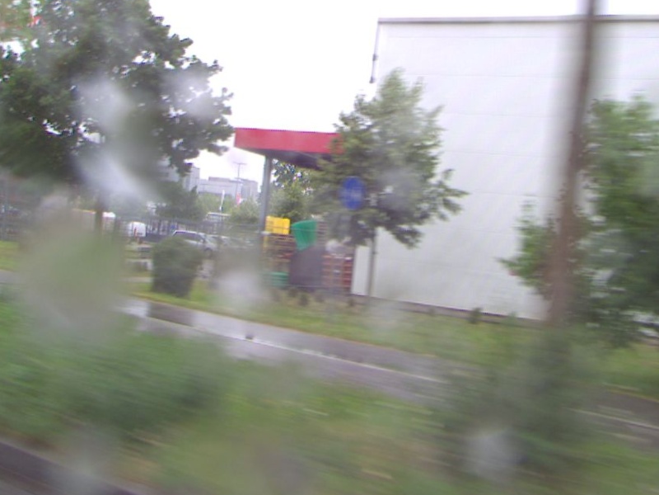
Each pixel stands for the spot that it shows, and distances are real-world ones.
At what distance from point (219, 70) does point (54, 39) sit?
5.58 meters

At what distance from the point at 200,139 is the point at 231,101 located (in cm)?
214

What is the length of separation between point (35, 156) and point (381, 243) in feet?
38.3

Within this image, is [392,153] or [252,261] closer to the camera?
[392,153]

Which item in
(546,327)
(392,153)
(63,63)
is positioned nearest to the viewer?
(546,327)

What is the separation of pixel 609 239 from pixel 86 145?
66.9 feet

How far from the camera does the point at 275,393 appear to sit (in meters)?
7.71

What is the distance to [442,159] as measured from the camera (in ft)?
83.9

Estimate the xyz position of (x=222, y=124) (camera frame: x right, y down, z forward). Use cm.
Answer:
(-360, -401, 2762)

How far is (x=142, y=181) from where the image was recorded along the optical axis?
25.7 meters

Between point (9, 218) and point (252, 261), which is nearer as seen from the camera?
point (252, 261)

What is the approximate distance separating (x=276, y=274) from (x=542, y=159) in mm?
9575

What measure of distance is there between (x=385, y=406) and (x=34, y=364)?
116 inches

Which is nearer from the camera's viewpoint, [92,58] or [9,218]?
[92,58]

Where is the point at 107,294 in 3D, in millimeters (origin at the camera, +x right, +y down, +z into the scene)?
(-4429, 900, 16233)

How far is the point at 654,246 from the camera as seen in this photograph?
11.0 meters

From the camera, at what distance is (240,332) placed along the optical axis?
40.9 feet

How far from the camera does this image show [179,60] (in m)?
27.5

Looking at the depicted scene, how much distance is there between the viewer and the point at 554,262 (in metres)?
5.37

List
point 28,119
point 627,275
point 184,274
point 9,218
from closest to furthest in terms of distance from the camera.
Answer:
point 627,275
point 184,274
point 28,119
point 9,218

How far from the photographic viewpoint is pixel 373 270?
868 inches

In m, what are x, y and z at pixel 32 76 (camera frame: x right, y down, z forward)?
(-9.57, -5.28, 26.30)

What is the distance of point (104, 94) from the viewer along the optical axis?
101 feet
